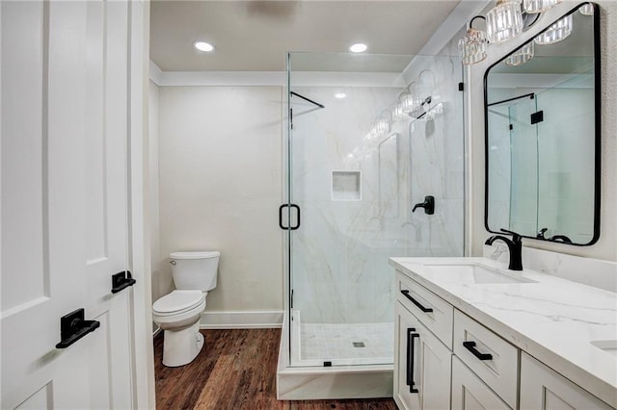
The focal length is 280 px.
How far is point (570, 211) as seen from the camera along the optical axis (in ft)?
3.67

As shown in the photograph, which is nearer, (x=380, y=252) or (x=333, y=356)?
(x=333, y=356)

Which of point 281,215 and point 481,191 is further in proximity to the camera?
point 281,215

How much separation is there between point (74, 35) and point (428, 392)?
1.74 meters

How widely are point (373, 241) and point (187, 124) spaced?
6.91 ft

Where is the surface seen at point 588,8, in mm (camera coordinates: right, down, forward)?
(1044, -735, 1031)

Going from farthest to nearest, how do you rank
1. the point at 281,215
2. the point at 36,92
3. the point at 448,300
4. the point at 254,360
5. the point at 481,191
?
the point at 281,215 → the point at 254,360 → the point at 481,191 → the point at 448,300 → the point at 36,92

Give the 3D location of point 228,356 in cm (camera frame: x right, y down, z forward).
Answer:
(-64, 121, 221)

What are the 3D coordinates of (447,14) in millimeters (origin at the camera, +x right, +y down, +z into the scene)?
(931, -1272, 1849)

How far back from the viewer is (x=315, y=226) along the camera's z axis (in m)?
2.44

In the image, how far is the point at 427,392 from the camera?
1.18m

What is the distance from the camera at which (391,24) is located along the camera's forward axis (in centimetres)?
196

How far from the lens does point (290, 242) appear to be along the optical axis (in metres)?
2.31

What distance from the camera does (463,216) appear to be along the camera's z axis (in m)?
1.84

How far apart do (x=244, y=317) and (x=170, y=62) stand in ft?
8.18

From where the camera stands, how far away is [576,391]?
0.54 meters

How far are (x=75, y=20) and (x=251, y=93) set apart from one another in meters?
2.08

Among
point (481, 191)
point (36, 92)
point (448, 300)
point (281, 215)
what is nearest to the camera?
point (36, 92)

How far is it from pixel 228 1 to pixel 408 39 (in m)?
1.35

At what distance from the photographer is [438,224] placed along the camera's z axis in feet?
7.01

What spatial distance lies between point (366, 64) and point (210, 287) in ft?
7.90

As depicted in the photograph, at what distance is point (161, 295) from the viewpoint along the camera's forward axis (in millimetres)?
2691

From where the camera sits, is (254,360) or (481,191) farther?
(254,360)
